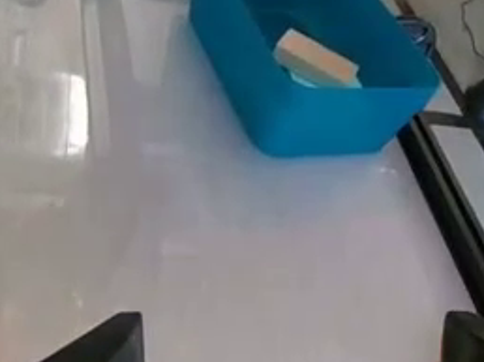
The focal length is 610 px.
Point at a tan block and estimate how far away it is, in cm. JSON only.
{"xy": [317, 60], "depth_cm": 44.2}
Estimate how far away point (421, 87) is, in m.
0.395
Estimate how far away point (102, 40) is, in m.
0.440
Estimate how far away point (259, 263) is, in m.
0.354
